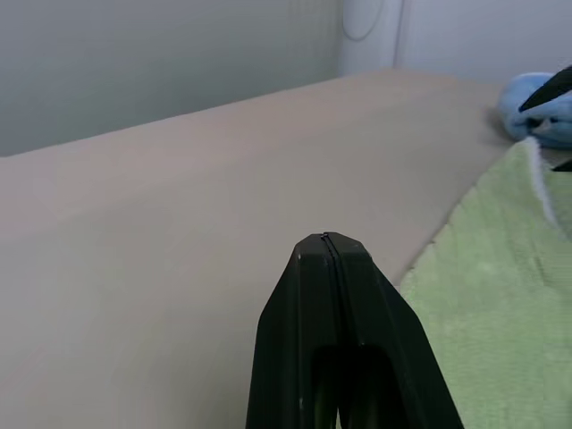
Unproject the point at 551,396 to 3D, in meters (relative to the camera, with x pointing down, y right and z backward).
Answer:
(0.075, 0.110, -0.144)

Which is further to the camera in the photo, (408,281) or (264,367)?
(408,281)

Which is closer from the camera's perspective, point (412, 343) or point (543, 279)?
point (412, 343)

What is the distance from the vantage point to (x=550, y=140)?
0.338 metres

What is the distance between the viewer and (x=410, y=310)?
6.7 centimetres

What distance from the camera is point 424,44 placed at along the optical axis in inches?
31.62

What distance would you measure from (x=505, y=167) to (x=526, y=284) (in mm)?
142

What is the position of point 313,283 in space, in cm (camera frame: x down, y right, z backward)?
(1.3, 0.5, -6.7)

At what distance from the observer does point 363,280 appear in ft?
0.224

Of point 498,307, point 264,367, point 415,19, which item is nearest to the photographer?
point 264,367

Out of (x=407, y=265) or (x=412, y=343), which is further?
(x=407, y=265)

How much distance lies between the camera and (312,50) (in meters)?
0.806

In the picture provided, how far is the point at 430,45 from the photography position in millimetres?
799

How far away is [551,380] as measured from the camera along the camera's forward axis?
0.150m

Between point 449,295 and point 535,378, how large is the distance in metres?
0.053

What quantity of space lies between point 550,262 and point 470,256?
0.045 meters

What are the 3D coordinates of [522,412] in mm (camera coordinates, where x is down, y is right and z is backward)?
(79, 95, -139)

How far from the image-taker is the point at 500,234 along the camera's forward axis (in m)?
0.233

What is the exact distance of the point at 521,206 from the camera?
0.256 m

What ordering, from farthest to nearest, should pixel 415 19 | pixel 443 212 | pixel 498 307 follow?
pixel 415 19, pixel 443 212, pixel 498 307

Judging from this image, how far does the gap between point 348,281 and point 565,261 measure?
209 millimetres

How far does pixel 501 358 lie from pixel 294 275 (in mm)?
142

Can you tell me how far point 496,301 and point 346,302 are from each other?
0.162 meters
